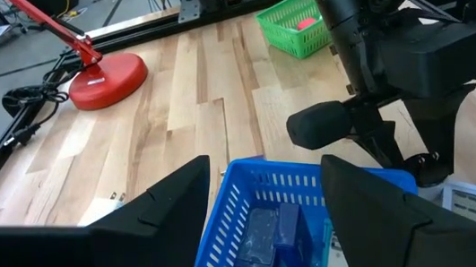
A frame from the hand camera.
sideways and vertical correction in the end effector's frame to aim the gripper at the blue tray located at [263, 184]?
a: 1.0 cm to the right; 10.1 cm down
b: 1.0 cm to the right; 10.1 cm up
a

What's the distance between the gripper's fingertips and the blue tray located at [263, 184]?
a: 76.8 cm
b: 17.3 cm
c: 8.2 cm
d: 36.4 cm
b

